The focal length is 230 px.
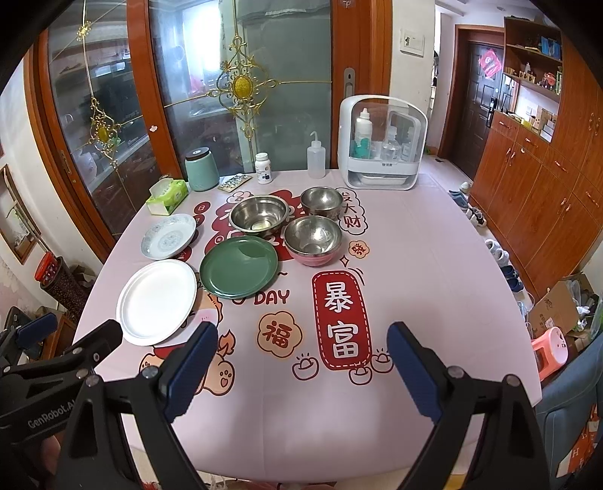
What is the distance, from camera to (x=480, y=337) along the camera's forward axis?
0.353 m

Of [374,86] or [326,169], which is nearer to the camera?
[374,86]

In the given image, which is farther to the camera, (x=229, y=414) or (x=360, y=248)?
(x=360, y=248)

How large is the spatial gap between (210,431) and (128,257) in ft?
1.735

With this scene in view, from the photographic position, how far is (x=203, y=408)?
0.978 feet

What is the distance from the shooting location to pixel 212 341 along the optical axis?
107mm

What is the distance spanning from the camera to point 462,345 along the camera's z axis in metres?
0.350

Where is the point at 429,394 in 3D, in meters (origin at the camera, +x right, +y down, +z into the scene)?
(0.047, 0.050, 0.065)

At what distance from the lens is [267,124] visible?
27.58 inches

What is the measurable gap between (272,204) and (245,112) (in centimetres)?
37.6

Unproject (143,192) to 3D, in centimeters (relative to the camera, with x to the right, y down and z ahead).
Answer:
(-76.2, -32.1, 87.6)

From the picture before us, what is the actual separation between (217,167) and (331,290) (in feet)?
2.193

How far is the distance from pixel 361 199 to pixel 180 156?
698 millimetres

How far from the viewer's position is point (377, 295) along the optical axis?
1.443 ft

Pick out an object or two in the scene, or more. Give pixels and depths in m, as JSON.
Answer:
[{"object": "large steel bowl", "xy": [259, 215], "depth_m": 0.598}, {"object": "white plate", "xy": [157, 301], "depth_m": 0.439}, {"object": "blue-patterned plate", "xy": [169, 236], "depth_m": 0.582}, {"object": "small steel bowl", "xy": [322, 202], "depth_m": 0.593}, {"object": "green plate", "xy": [238, 265], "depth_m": 0.496}, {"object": "pink-sided steel bowl", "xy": [312, 240], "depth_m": 0.499}]

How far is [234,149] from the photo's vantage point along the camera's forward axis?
76.2 cm

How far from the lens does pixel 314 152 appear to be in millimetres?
679

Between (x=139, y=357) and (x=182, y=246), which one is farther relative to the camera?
(x=182, y=246)
